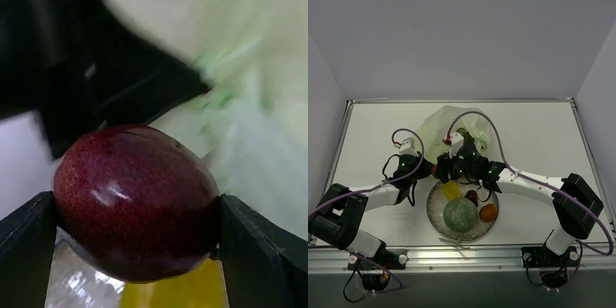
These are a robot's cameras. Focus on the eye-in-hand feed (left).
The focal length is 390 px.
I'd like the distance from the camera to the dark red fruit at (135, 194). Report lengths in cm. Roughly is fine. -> 12
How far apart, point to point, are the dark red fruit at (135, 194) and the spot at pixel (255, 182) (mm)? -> 149
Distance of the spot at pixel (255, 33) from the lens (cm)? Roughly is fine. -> 28
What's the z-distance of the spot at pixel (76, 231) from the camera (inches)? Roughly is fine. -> 5
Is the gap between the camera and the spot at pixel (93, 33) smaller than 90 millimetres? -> no
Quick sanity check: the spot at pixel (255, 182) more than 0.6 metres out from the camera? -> no
